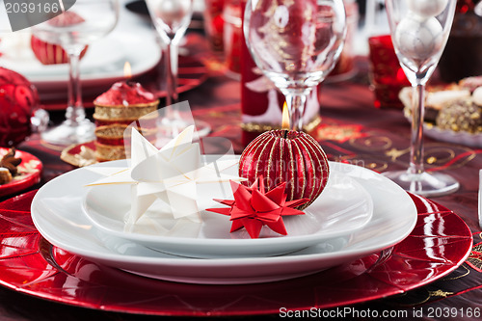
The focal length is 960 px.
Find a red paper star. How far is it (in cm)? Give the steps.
Pixel: (258, 207)
Edges: (208, 208), (308, 200)
Size in pixels = √((308 − 208)² + (208 − 200)²) = 100 px
Actual size ≈ 7.0 cm
Depth = focal length × actual size ÷ size in pixels = 960 × 7.0 ÷ 100 = 67.2 cm
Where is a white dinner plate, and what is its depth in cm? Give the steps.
Pixel: (164, 266)
Edges: (42, 234), (410, 231)
Size in pixels = √((410 − 42)² + (234 − 231)²) = 368 px
Actual size ≈ 24.6 cm
Depth = focal length × actual size ÷ size in pixels = 960 × 24.6 ÷ 368 = 64.2 cm
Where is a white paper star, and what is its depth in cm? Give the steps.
Pixel: (167, 176)
Edges: (90, 184), (242, 178)
Size in pixels = √((242 − 90)² + (184 − 178)²) = 152 px
Actual size ≈ 11.0 cm
Depth = focal length × actual size ÷ size in pixels = 960 × 11.0 ÷ 152 = 69.5 cm
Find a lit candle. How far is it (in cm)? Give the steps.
Pixel: (286, 162)
Edges: (247, 147), (327, 178)
Size in pixels = √((327 − 247)² + (178 − 147)²) = 86 px
Actual size ≈ 6.3 cm
Depth = focal length × actual size ÷ size in pixels = 960 × 6.3 ÷ 86 = 70.3 cm
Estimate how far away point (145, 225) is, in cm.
66.8
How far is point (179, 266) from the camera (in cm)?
58.9
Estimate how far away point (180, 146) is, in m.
0.71
